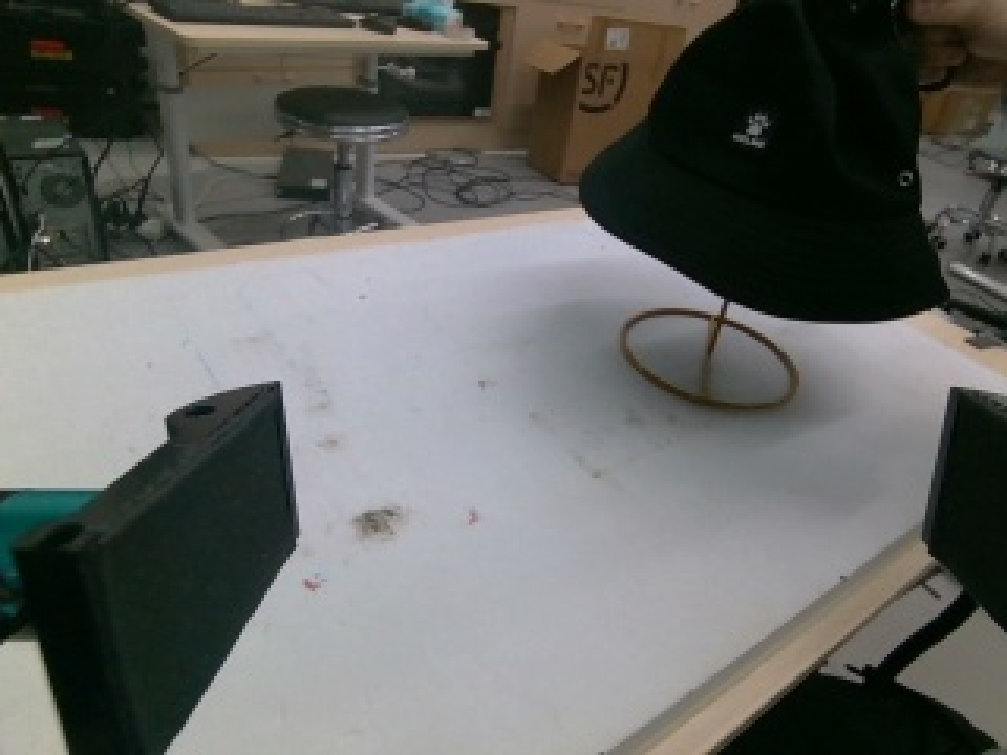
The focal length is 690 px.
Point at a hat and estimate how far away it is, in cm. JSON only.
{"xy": [756, 184], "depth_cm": 43.6}
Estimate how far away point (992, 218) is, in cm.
326.4
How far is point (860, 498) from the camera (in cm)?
47.7
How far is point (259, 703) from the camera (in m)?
0.293
